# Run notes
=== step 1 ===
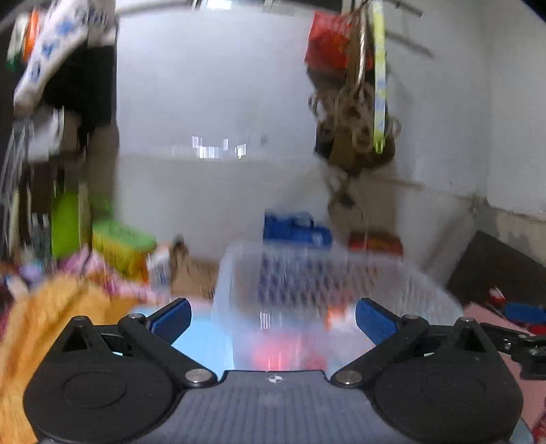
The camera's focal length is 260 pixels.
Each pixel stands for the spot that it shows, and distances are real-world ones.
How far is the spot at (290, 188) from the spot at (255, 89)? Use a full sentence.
The 3D distance between the spot at (290, 188) and the spot at (255, 89) comes to 42.4 centimeters.

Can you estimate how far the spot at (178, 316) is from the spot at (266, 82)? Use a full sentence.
The real-world distance between the spot at (266, 82) and the spot at (178, 316) is approximately 98.8 centimeters.

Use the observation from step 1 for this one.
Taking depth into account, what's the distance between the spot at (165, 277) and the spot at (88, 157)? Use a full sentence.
The real-world distance between the spot at (165, 277) and the spot at (88, 157) is approximately 66.7 centimeters.

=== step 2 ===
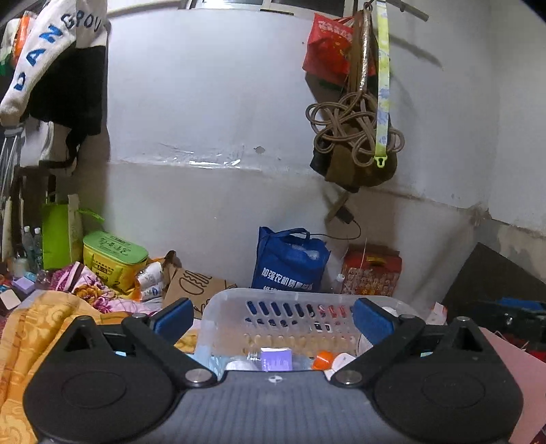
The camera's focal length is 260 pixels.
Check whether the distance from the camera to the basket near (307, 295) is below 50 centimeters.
Yep

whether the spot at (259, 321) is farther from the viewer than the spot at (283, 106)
Nope

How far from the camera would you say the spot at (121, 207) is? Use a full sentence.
Seen from the camera, the spot at (121, 207) lies at a depth of 92.3 centimeters.

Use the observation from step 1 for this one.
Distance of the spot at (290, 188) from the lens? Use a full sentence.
The camera is separated from the spot at (290, 188) by 99.8 centimeters.

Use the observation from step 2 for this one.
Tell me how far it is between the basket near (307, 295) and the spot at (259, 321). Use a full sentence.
distance from the basket near (307, 295) to the spot at (259, 321) is roughly 7.4 centimeters

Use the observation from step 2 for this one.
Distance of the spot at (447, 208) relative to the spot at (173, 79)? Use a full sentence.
The distance separating the spot at (173, 79) and the spot at (447, 208) is roughly 132.4 centimeters.

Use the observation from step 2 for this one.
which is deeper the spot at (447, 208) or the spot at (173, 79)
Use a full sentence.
Between the spot at (447, 208) and the spot at (173, 79), the more distant from the lens is the spot at (447, 208).

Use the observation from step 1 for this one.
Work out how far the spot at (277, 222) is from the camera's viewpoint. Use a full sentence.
The distance between the lens and the spot at (277, 222) is 96.0 centimeters.

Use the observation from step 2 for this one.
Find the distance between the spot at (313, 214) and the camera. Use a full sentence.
The spot at (313, 214) appears at a camera distance of 98.4 centimeters.

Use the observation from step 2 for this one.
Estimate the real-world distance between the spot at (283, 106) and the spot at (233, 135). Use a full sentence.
Measured point to point, the spot at (283, 106) and the spot at (233, 135) are 21.5 centimeters apart.

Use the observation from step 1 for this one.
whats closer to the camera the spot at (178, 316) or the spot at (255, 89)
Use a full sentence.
Looking at the spot at (178, 316) and the spot at (255, 89), what sits nearer the lens is the spot at (178, 316).

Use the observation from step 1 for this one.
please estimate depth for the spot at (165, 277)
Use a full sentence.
As far as I can tell, the spot at (165, 277) is 98.6 centimeters from the camera.

